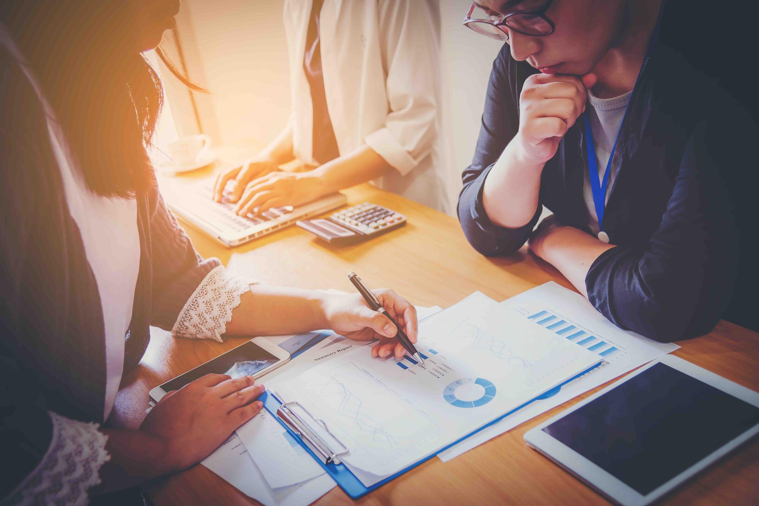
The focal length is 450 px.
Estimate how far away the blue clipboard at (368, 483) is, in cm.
50.0
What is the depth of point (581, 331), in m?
0.679
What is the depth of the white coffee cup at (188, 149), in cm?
161.1
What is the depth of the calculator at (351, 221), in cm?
109.5
